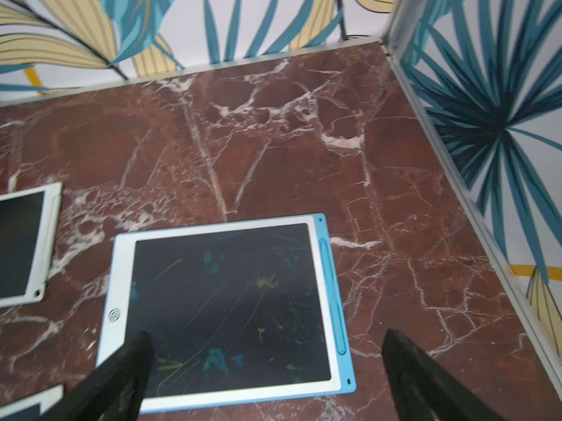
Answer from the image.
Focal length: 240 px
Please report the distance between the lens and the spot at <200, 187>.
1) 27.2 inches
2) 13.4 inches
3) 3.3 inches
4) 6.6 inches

2) 13.4 inches

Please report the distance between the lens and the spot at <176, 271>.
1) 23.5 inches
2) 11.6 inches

2) 11.6 inches

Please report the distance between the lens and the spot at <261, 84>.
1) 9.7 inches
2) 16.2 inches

2) 16.2 inches

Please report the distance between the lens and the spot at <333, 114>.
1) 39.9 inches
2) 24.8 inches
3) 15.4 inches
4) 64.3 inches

3) 15.4 inches

